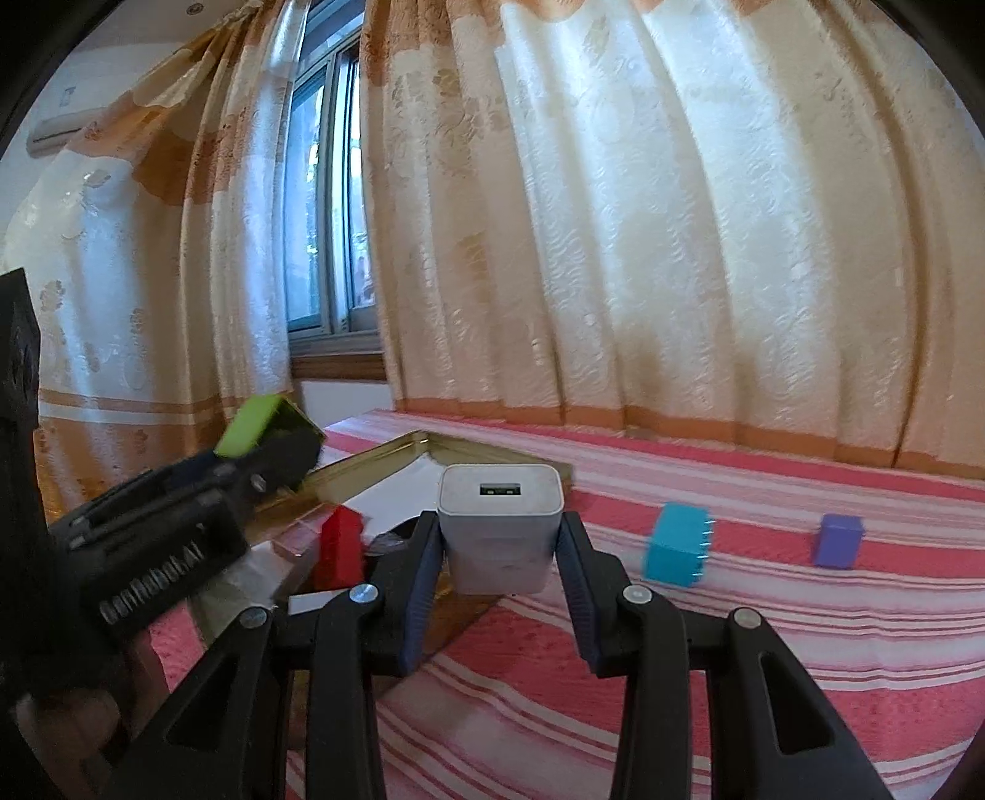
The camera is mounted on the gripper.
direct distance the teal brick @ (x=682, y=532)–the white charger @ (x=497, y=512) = 0.194 m
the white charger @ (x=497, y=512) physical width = 0.034 m
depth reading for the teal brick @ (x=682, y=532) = 0.239 m
